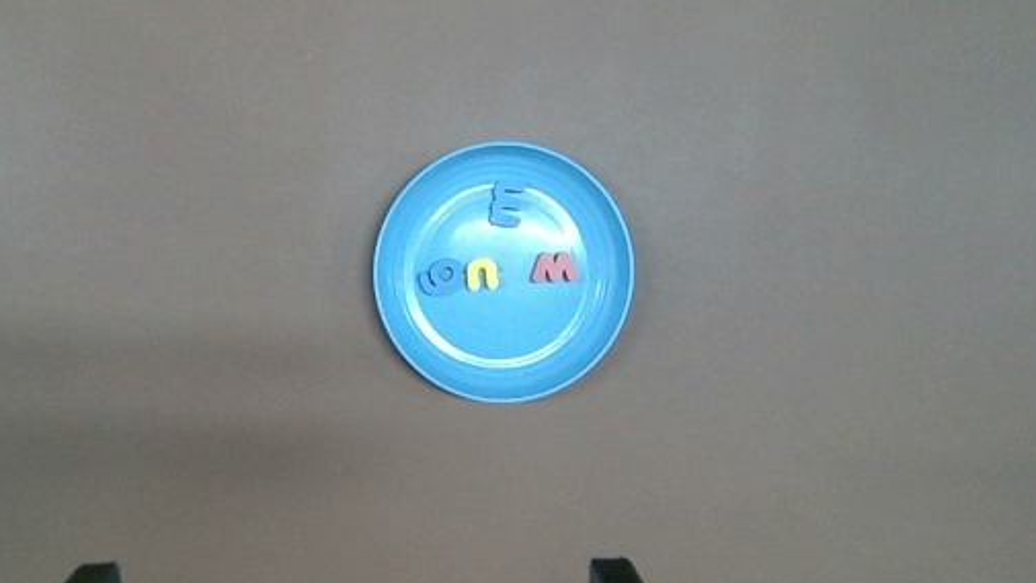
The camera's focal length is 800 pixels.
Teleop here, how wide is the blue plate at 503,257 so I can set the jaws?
7.8 inches

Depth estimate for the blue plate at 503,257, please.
24.4 inches

